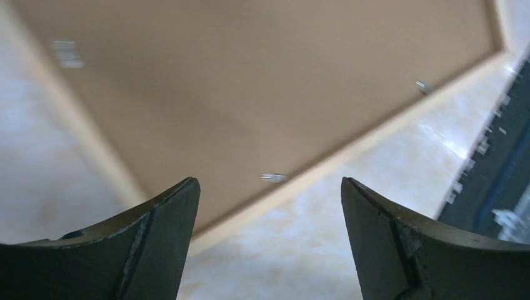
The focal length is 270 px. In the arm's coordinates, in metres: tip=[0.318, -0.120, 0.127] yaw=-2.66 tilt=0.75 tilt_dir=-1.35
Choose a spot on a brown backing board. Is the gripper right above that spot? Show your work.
Brown backing board: at (229, 89)
Where the gripper would land: (241, 152)
Offset right in the picture ≈ -0.011 m
Offset up in the picture ≈ 0.060 m
Picture right, in the arm's axes = (cos(yaw), sin(yaw)) = (cos(-2.66), sin(-2.66)) = (-0.886, -0.463)
Picture up, in the arm's axes = (-sin(yaw), cos(yaw)) = (0.463, -0.886)
Move = offset right × picture right + offset up × picture up = -0.011 × (-0.886, -0.463) + 0.060 × (0.463, -0.886) = (0.038, -0.048) m
Goal = tip + move = (0.318, -0.120) + (0.038, -0.048) = (0.356, -0.168) m
Length of the move = √(0.038² + (-0.048)²) = 0.061 m
Lined up (within 0.02 m)? 0.061 ≥ 0.02, so no
